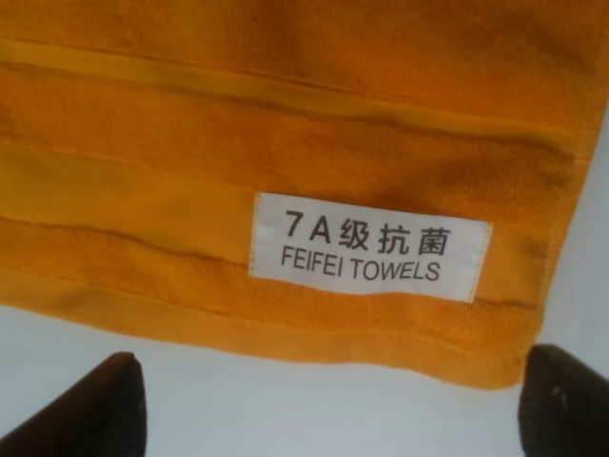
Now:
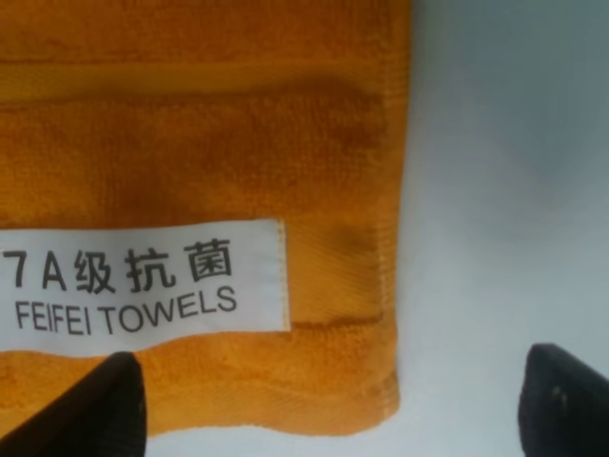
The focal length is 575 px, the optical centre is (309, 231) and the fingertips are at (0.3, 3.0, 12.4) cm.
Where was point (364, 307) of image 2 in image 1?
[529, 296]
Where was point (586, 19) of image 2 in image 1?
out of view
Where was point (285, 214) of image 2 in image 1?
[496, 221]
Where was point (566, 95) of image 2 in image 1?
out of view
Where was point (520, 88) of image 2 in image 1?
out of view
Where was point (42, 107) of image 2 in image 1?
[340, 121]
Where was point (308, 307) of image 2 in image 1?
[490, 288]
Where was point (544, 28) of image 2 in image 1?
out of view
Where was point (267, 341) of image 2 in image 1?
[452, 307]
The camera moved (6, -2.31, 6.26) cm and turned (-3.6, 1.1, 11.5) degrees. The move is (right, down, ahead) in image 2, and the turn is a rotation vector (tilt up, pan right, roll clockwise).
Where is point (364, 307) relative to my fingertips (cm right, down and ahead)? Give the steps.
In image 1: (529, 296)
Lens distortion: small
With the camera's turn undone = (529, 296) rotated by (3.6, -1.1, -11.5) degrees = (521, 216)
Shift in x = 521 − 364 = 157 px
Pixels from centre = 521 − 309 = 212 px
Depth = (focal length × move right − pixels from centre × move ahead) ÷ shift = (575 × 6 − 212 × 6.26) ÷ 157 = (3450 − 1327.12) ÷ 157 = 2122.88 ÷ 157 = 13.5 cm
Right of the camera = (x − centre x) × depth ÷ focal length = (364 − 309) × 13.5 ÷ 575 = 1.3 cm
Down from the camera = (y − centre y) × depth ÷ focal length = (307 − 231) × 13.5 ÷ 575 = 1.8 cm
Offset = (right, down, depth) − fingertips = (1.3, 1.8, 13.5) − (0.3, 3.0, 12.4) = (1.0, -1.2, 1.1) cm
Between the fingers? no
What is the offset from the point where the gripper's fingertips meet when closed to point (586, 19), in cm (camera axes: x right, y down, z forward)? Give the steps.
In image 1: out of view, so can't triangulate
Depth by eye ≈ 12.9 cm
Right of the camera = (x − centre x) × depth ÷ focal length = (586 − 309) × 12.9 ÷ 575 = 6.2 cm
Down from the camera = (y − centre y) × depth ÷ focal length = (19 − 231) × 12.9 ÷ 575 = -4.8 cm
Offset = (right, down, depth) − fingertips = (6.2, -4.8, 12.9) − (0.3, 3.0, 12.4) = (5.9, -7.8, 0.5) cm
Between the fingers? no
